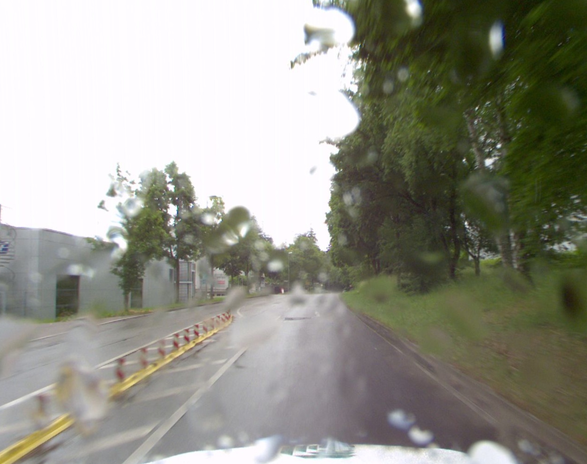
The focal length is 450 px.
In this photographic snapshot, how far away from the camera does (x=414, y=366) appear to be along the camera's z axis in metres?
7.64

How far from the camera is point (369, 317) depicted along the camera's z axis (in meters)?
17.0

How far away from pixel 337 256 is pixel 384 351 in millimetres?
50458

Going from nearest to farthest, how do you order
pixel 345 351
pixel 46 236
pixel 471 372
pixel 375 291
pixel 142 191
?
pixel 471 372
pixel 345 351
pixel 46 236
pixel 142 191
pixel 375 291

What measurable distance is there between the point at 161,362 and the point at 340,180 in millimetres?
15093

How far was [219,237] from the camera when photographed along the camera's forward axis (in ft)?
137

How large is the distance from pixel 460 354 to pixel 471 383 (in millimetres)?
1461

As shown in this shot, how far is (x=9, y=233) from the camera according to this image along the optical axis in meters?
27.6

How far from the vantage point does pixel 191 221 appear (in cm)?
3015

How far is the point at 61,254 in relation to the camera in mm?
29931

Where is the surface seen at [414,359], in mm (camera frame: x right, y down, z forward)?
(2309, 2369, 8260)

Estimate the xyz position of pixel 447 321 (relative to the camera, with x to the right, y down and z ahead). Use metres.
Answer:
(4.04, 2.32, 11.49)

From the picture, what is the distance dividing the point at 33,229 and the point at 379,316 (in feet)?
72.0

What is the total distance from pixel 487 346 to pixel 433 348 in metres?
0.96

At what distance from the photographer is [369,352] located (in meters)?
9.18

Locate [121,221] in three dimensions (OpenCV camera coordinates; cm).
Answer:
(-858, -46, 2336)

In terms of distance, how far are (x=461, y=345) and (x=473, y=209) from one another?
61.7 ft

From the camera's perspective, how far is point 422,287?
70.0ft

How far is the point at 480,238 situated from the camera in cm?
2297

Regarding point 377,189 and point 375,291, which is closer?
point 377,189

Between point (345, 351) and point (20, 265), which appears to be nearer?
point (345, 351)

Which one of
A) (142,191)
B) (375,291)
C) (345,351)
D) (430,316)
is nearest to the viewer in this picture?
(345,351)

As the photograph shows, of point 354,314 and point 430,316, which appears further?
point 354,314
